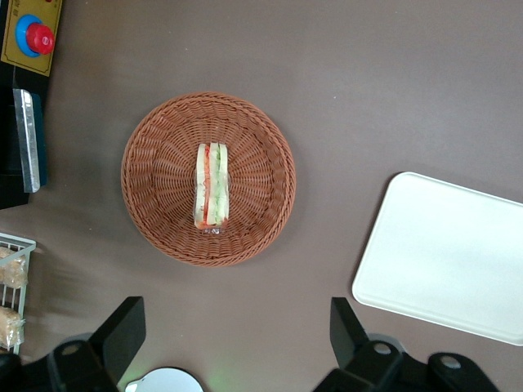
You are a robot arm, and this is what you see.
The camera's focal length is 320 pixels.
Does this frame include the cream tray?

Yes

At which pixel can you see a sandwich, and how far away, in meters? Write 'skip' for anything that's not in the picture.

(211, 184), 0.494 metres

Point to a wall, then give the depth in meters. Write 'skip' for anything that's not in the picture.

skip

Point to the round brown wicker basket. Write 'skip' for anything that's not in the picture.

(148, 197)

